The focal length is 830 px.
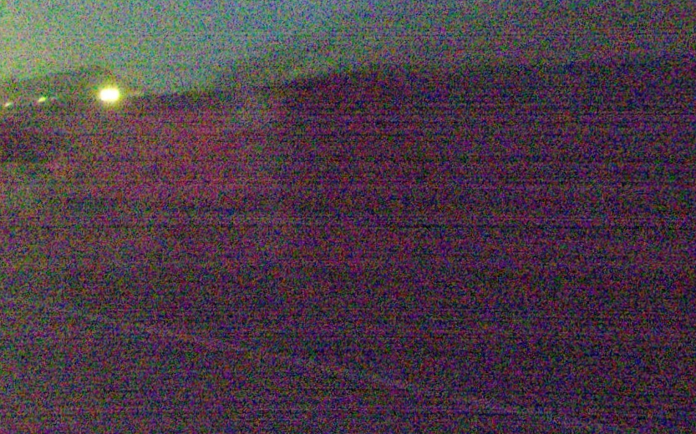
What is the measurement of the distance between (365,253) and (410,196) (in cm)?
85

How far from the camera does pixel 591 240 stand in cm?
629

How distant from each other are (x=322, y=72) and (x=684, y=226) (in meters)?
3.80

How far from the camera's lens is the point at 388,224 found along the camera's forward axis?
810 centimetres

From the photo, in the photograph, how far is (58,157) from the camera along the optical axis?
1165cm

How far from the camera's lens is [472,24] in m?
9.68

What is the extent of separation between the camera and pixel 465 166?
753 centimetres

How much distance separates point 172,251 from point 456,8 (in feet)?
14.6

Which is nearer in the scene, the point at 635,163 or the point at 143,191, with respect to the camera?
the point at 635,163

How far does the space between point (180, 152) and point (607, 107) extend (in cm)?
526

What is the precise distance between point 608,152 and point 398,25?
3.66 meters

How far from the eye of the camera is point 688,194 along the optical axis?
640cm

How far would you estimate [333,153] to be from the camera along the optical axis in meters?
8.50

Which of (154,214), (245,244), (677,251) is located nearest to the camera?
(677,251)

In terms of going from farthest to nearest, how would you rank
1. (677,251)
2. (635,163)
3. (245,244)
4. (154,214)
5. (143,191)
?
(143,191) → (154,214) → (245,244) → (635,163) → (677,251)

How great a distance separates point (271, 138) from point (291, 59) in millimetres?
902

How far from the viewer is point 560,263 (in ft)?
19.1

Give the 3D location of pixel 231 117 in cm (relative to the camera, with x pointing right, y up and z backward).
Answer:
(-134, 110, -940)

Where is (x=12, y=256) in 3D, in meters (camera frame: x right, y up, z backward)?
(-4.57, -0.53, -11.23)

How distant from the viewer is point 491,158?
736 cm

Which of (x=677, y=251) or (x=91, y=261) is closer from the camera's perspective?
(x=677, y=251)

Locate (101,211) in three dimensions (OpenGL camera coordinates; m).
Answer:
(-3.33, 0.07, -11.14)

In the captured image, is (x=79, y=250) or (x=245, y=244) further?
(x=79, y=250)
